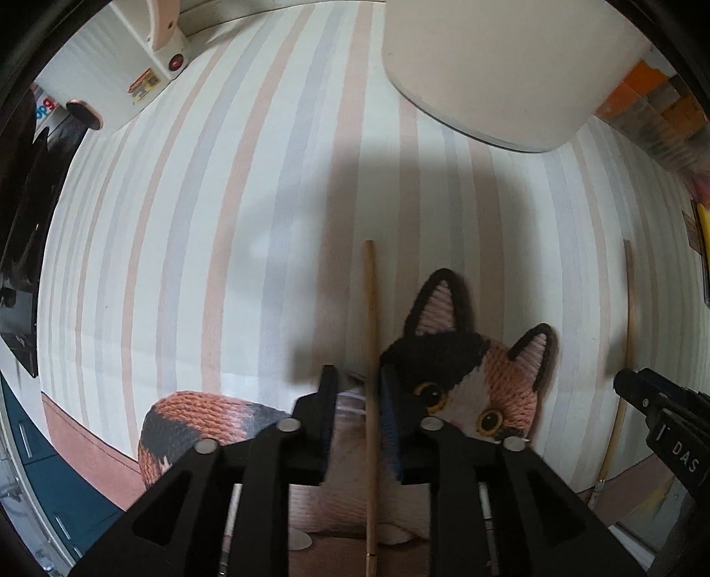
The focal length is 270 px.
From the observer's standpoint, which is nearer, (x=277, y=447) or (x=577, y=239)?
(x=277, y=447)

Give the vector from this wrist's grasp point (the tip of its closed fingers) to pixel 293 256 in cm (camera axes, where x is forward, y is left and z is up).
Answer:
(1.7, 3.6, 6.0)

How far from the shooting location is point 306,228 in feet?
0.49

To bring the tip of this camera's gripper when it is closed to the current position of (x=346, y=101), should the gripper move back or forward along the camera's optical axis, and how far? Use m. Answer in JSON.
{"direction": "forward", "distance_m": 0.028}

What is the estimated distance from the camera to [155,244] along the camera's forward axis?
0.497 feet

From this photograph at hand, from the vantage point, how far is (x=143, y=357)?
0.465ft

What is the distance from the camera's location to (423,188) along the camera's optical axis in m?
0.15

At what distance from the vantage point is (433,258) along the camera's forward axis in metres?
0.14

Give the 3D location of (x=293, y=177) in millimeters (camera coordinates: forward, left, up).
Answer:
(155, 41, 78)

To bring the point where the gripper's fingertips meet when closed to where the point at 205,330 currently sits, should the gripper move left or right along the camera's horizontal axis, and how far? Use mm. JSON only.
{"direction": "left", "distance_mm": 91}

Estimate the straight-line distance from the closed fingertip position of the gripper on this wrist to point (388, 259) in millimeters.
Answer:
61

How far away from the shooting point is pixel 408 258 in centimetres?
14.4

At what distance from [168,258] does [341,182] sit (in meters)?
0.13

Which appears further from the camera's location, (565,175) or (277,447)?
(565,175)

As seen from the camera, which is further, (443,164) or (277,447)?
(443,164)

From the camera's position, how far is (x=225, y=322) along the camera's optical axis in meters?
0.14

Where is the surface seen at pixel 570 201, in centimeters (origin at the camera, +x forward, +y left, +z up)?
(14.6, -15.7, 7.5)

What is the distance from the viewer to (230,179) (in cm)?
15.6

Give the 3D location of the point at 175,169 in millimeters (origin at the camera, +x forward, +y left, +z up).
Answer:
(159, 143, 104)

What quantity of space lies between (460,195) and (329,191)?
0.08 m

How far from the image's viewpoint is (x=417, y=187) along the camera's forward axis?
15.1cm

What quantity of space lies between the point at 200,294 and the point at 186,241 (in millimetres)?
40

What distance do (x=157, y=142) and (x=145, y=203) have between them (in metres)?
0.07

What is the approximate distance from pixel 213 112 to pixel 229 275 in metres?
0.15

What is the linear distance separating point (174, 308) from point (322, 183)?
12.3 cm
